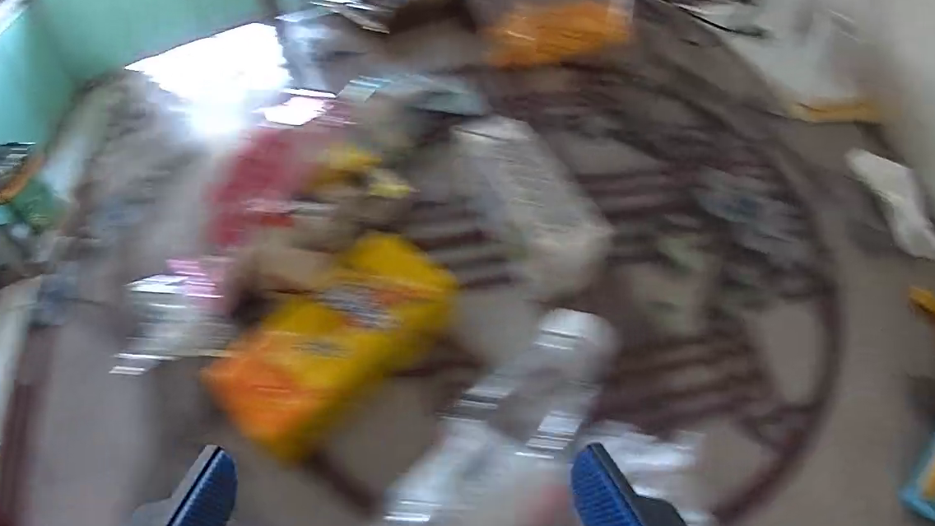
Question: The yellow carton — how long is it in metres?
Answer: Around 0.136 meters long.

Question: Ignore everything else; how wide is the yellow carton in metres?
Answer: Just about 0.069 meters.

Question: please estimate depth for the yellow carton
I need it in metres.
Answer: 0.259 meters from the camera.

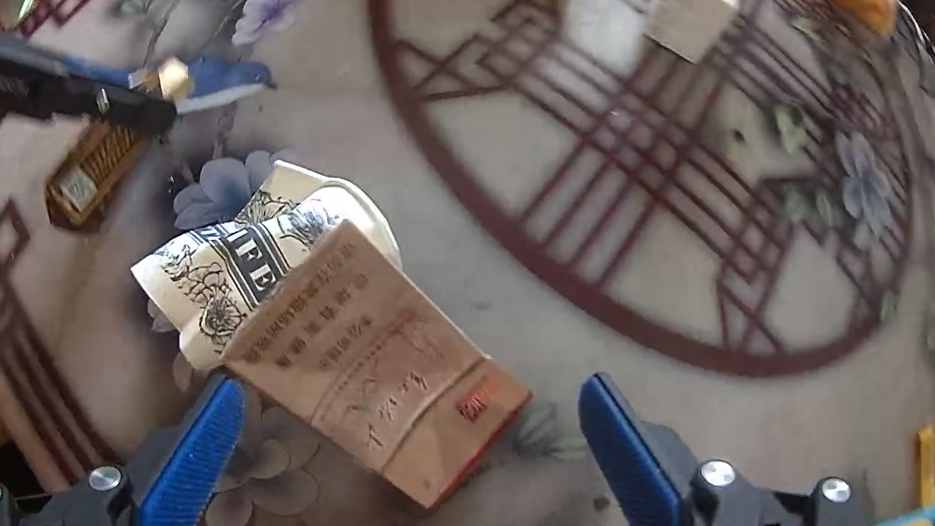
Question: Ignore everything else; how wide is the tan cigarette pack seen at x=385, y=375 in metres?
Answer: Just about 0.053 meters.

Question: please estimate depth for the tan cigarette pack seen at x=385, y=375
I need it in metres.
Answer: 0.142 meters from the camera.

